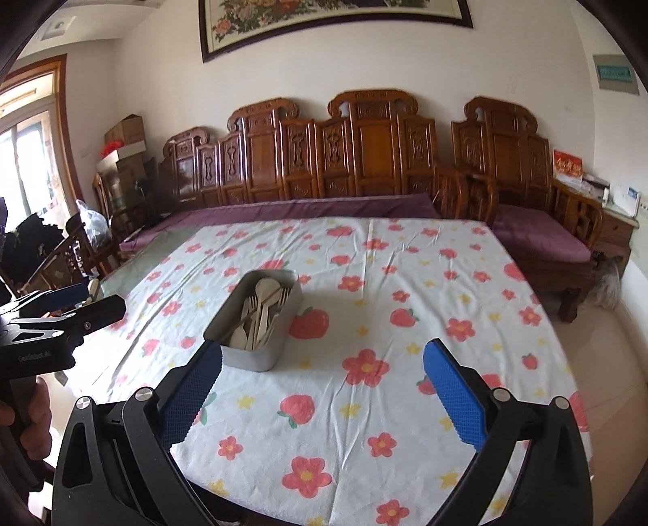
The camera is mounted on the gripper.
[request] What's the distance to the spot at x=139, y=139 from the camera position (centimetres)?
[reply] approx. 153.2 centimetres
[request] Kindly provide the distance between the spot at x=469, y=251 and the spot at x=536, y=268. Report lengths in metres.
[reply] approx. 0.491 metres
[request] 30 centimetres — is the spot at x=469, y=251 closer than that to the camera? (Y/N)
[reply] N
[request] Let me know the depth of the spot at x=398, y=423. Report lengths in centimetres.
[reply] approx. 26.8 centimetres
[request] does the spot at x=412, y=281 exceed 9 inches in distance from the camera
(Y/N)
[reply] Y
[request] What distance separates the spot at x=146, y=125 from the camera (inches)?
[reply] approx. 60.0 inches
